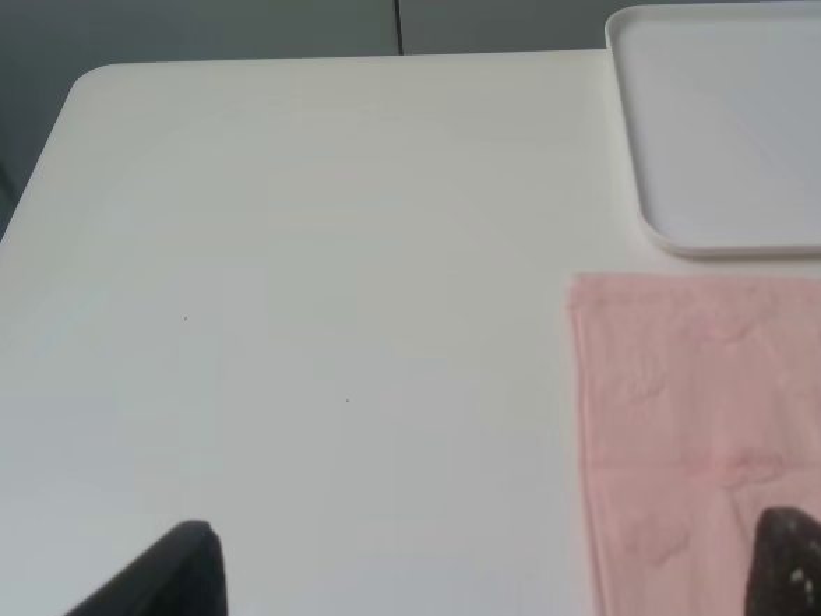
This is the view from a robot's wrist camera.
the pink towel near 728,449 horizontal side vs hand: right
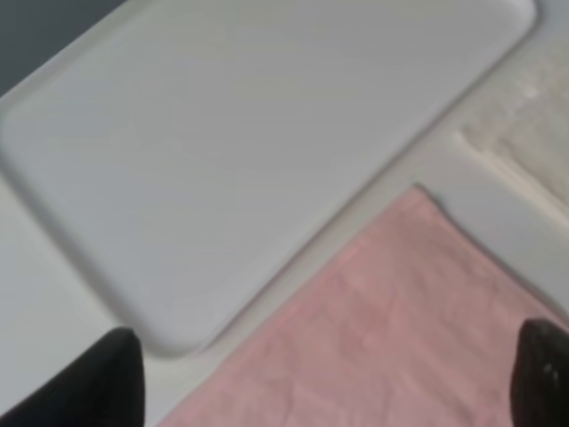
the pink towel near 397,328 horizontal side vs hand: right
